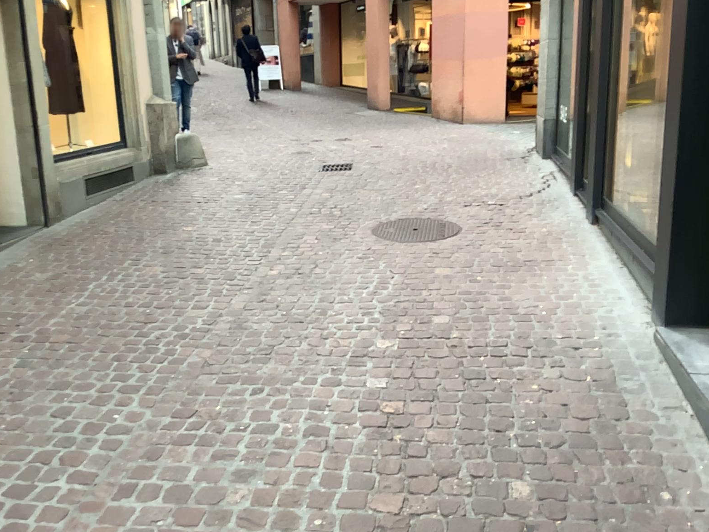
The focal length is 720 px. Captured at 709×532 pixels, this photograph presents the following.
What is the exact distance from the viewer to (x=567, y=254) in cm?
481

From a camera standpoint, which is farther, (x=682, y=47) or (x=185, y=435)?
(x=682, y=47)

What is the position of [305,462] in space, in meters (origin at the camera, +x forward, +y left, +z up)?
(2.70, 0.19, -0.73)

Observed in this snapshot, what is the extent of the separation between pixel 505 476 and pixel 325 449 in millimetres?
676

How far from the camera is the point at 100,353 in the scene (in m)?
3.68

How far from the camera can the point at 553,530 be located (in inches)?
90.2

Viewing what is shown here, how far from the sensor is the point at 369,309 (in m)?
4.14

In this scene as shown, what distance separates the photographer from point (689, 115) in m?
3.25

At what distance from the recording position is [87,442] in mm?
2879

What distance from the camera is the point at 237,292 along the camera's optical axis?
4508 mm

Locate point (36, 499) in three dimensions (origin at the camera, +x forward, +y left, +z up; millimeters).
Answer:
(2521, 1124, -827)

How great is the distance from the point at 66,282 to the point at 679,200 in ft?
12.3

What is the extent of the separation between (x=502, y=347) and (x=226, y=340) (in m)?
1.42

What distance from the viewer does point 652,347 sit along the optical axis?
346cm

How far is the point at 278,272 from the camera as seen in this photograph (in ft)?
15.9

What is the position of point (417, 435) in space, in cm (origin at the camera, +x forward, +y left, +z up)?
(285, -24, -66)

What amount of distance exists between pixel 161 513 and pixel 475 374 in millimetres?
1518

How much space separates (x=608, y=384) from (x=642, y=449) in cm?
49

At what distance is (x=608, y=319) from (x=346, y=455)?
1750 mm
